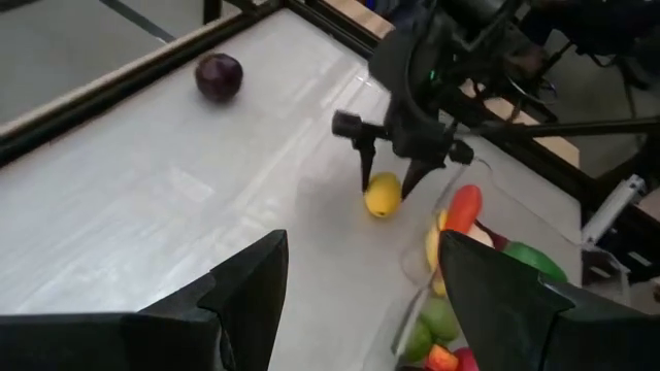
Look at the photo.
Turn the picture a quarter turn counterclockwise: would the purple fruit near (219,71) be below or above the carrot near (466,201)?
below
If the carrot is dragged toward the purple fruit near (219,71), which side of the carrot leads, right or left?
left
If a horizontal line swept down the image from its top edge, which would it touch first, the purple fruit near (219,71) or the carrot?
the purple fruit
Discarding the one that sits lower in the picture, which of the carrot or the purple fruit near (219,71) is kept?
the purple fruit
